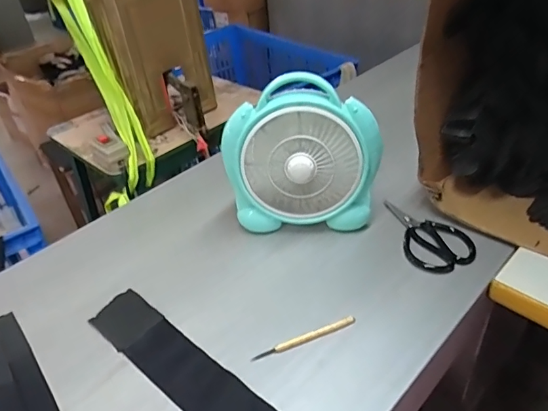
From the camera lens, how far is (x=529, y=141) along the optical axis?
0.749 m

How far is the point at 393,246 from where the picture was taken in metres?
0.720

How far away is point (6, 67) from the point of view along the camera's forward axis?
202.1 cm

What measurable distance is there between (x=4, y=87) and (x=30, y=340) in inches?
83.40

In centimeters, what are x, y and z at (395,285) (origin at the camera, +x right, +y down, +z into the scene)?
(17.7, 11.7, 66.9)

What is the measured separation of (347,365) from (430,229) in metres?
0.276

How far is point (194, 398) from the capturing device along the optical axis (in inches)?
21.59

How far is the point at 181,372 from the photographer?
57.5cm

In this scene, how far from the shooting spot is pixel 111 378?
0.578 meters

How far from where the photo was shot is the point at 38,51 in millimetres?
2190

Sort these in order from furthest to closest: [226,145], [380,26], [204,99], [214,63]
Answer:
[214,63], [380,26], [204,99], [226,145]

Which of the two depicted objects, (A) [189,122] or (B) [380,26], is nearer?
(A) [189,122]

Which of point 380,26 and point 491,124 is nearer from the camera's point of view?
point 491,124

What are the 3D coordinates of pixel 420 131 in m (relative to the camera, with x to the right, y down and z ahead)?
(0.227, -0.114, 0.712)

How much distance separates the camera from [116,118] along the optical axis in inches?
37.48

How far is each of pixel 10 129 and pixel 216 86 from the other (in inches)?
71.97

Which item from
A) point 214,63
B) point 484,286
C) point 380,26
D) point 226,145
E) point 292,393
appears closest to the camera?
point 292,393

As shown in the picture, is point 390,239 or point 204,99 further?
point 204,99

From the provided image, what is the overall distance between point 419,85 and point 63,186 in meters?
1.429

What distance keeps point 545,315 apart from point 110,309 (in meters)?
0.600

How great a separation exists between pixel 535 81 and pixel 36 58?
2.140 metres

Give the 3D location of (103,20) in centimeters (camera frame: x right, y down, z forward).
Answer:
(-33.1, -35.9, 89.1)

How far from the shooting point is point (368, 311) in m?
0.633
